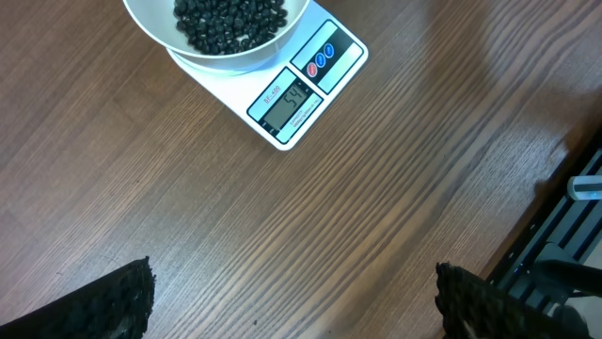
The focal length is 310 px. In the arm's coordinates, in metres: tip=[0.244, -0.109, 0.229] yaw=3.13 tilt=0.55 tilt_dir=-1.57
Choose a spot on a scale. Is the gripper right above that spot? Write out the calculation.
Scale: pixel (278, 95)
Spot straight below the gripper: (302, 222)
Gap right in the picture ≈ -0.027 m
Gap up in the picture ≈ 0.135 m
Picture right, in the arm's axes = (cos(yaw), sin(yaw)) = (cos(3.13), sin(3.13)) = (-1.000, 0.012)
Picture up, in the arm's axes = (-sin(yaw), cos(yaw)) = (-0.012, -1.000)
Move = gap right × picture right + gap up × picture up = -0.027 × (-1.000, 0.012) + 0.135 × (-0.012, -1.000) = (0.025, -0.135) m
Target = tip + move = (0.244, -0.109) + (0.025, -0.135) = (0.269, -0.244) m
Length of the move = √(0.025² + (-0.135)²) = 0.137 m
Lined up (within 0.02 m)? 0.137 ≥ 0.02, so no
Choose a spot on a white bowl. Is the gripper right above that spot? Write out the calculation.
White bowl: pixel (164, 22)
Spot straight below the gripper: (302, 222)
Gap right in the picture ≈ -0.132 m
Gap up in the picture ≈ 0.189 m
Picture right, in the arm's axes = (cos(yaw), sin(yaw)) = (cos(3.13), sin(3.13)) = (-1.000, 0.012)
Picture up, in the arm's axes = (-sin(yaw), cos(yaw)) = (-0.012, -1.000)
Move = gap right × picture right + gap up × picture up = -0.132 × (-1.000, 0.012) + 0.189 × (-0.012, -1.000) = (0.130, -0.191) m
Target = tip + move = (0.244, -0.109) + (0.130, -0.191) = (0.374, -0.300) m
Length of the move = √(0.130² + (-0.191)²) = 0.231 m
Lined up (within 0.02 m)? 0.231 ≥ 0.02, so no
